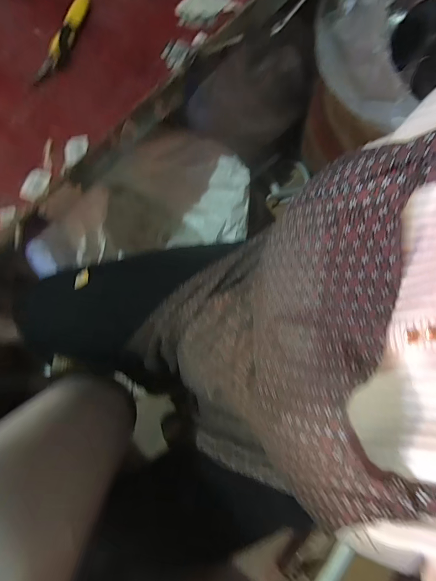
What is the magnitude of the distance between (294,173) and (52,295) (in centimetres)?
78.4

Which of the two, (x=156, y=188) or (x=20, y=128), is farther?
(x=156, y=188)

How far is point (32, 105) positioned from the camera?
444mm

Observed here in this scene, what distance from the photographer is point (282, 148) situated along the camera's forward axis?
0.985 metres

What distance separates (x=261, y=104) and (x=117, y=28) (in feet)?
1.560

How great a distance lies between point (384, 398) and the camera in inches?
8.04

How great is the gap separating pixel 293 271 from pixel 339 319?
5.4cm

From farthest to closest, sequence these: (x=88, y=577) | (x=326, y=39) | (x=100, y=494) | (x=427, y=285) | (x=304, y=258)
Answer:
(x=326, y=39) → (x=88, y=577) → (x=100, y=494) → (x=304, y=258) → (x=427, y=285)

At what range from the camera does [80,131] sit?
43.7cm

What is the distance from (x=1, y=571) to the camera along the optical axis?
203 millimetres

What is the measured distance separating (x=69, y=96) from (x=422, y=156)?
0.460 m

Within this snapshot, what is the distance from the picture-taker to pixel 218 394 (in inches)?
16.08

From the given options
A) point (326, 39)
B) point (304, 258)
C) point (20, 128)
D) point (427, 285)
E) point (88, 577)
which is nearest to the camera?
point (427, 285)

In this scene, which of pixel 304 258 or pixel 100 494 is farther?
pixel 100 494

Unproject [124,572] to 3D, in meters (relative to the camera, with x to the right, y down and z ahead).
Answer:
(-0.099, 0.300, 0.364)

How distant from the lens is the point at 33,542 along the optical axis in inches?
8.99

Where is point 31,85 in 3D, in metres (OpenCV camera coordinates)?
(-0.258, -0.286, 0.449)

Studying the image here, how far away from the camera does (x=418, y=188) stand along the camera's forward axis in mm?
195

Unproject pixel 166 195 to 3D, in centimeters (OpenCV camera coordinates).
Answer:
(-10.9, -20.7, 69.3)

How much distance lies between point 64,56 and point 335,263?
0.480m

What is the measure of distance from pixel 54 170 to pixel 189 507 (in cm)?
47.1

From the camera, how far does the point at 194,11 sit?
461mm

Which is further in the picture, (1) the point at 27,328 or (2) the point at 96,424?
(1) the point at 27,328
